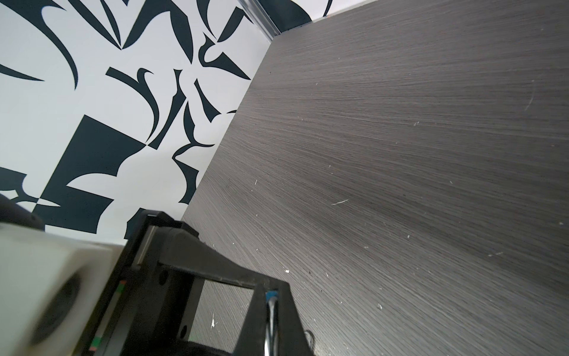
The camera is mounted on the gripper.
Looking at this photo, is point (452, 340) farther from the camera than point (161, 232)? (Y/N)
Y

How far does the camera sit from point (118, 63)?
about 46.9 cm

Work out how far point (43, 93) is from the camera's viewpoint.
about 41.5 cm

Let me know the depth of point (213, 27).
about 55.6 cm

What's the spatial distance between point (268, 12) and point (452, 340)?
about 73.8 cm

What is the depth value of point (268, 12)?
about 58.6 cm

